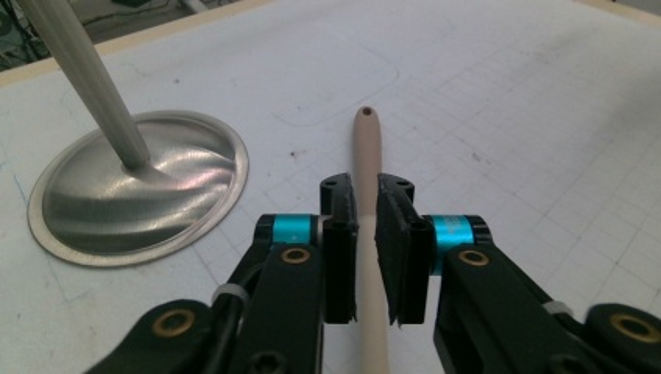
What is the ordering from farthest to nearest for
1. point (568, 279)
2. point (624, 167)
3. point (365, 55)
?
point (365, 55) → point (624, 167) → point (568, 279)

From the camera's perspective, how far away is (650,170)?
0.27m

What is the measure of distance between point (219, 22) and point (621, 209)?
436 mm

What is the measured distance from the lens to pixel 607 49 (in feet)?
1.28

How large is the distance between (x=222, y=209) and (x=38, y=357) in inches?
4.67

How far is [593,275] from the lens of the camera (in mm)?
207

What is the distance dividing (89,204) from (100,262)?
41mm

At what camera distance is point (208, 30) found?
0.39m

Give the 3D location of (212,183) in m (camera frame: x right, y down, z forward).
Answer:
(-0.084, -0.003, 0.239)

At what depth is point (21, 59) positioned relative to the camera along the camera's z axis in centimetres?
126.5

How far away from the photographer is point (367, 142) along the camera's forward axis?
26.1 centimetres

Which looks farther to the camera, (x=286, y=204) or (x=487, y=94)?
(x=487, y=94)

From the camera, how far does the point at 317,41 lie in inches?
15.05

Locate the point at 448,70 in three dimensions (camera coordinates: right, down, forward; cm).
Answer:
(12.2, -12.1, 35.0)

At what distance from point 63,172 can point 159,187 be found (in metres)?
0.07

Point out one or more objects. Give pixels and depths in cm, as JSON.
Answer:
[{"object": "wooden spatula", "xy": [368, 167], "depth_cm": 24.6}]

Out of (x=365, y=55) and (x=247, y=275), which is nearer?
(x=247, y=275)

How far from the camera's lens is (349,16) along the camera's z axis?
42.4 centimetres
